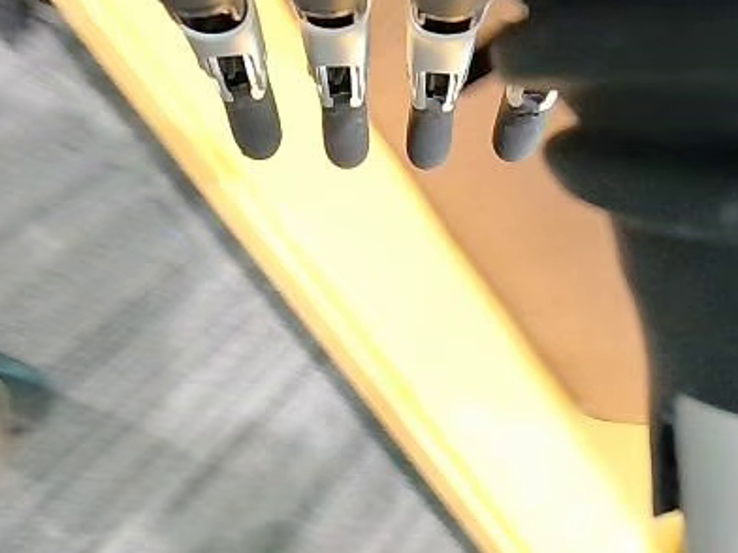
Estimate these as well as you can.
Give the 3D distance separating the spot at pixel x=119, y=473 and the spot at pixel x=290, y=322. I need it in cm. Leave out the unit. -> 20.7
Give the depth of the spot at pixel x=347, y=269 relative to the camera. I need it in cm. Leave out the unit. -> 45.9
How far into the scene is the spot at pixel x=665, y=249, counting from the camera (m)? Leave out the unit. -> 0.057
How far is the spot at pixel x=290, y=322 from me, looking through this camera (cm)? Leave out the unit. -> 62.2
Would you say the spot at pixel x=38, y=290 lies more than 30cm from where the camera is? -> yep
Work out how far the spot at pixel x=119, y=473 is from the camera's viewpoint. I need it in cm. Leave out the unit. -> 52.9
